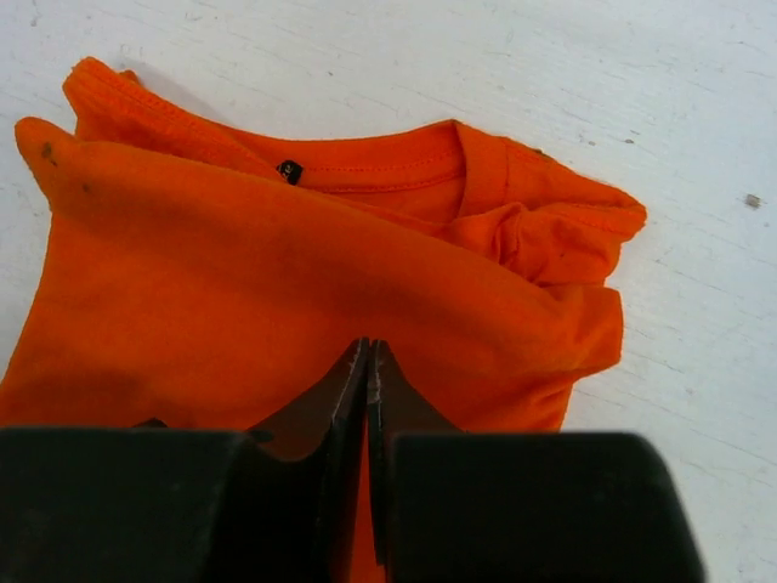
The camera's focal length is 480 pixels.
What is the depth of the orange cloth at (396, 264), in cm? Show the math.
Physical size ≈ 21.0 cm
Endpoints: (48, 241), (605, 278)
Apparent size = √((605 - 48)² + (278 - 241)²) = 558 px
Depth = focal length · physical size / apparent size = 480 · 21.0 / 558 = 18.1 cm
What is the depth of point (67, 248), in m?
0.18
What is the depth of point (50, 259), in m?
0.18
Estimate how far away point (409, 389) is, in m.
0.10
